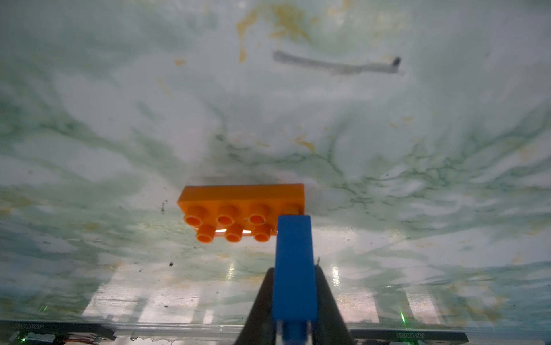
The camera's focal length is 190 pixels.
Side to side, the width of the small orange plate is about 2.6 centimetres.
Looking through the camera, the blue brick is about 7.4 centimetres away.
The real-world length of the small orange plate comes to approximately 5.8 centimetres.
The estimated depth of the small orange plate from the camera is 9.2 centimetres.
